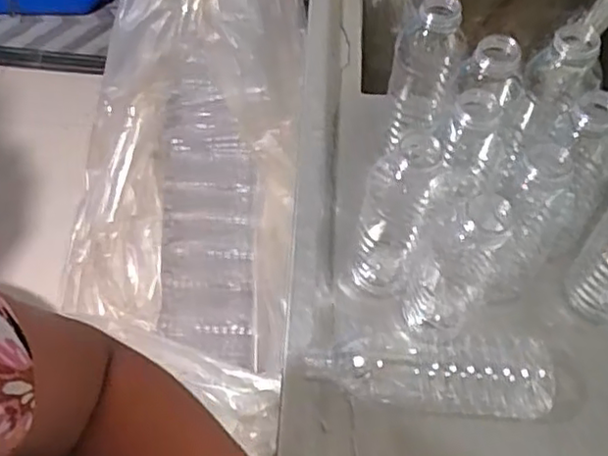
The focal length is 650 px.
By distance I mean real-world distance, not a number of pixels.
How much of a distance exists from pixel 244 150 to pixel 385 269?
1.343ft

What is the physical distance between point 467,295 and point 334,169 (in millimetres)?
164

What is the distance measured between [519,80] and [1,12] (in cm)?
209.7

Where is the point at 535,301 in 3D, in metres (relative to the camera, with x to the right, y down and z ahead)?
(0.191, 0.060, 0.555)

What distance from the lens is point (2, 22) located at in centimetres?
203.8

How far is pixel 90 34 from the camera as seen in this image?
6.805ft

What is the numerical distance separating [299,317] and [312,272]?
4.5 cm

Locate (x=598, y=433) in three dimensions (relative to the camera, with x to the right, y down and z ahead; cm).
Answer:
(21.2, 14.8, 49.5)

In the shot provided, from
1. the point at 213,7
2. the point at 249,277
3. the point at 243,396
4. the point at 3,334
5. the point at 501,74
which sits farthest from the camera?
the point at 249,277

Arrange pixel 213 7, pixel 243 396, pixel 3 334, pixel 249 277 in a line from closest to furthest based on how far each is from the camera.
pixel 3 334, pixel 243 396, pixel 213 7, pixel 249 277

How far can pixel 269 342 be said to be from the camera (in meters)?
0.903

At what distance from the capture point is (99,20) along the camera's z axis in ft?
6.637

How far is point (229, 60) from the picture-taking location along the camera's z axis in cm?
85.2

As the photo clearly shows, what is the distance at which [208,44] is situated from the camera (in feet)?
2.725

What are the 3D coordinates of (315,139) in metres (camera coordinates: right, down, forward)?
(0.011, -0.088, 0.640)

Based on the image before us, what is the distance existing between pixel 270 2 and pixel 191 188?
0.317 m

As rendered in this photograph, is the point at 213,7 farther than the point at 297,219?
Yes

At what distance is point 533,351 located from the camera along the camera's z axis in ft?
1.648

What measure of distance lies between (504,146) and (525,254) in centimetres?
8.9

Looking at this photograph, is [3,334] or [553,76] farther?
[553,76]

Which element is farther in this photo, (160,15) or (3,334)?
(160,15)

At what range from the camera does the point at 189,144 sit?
3.030ft

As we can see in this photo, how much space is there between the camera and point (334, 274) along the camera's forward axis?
56.9 cm
